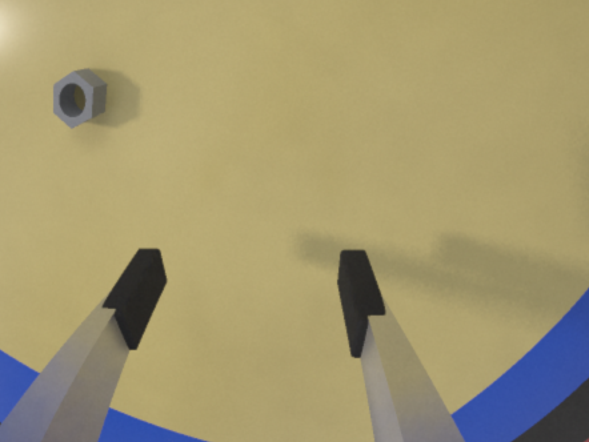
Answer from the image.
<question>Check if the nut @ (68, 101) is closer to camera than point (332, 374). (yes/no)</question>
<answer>yes</answer>
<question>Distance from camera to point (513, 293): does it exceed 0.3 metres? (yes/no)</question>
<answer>no</answer>
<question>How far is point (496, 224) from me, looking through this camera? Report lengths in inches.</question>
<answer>approximately 4.3 inches</answer>
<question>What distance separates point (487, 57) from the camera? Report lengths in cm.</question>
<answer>approximately 8.1 centimetres</answer>
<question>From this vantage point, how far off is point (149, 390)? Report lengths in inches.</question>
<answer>approximately 6.6 inches</answer>
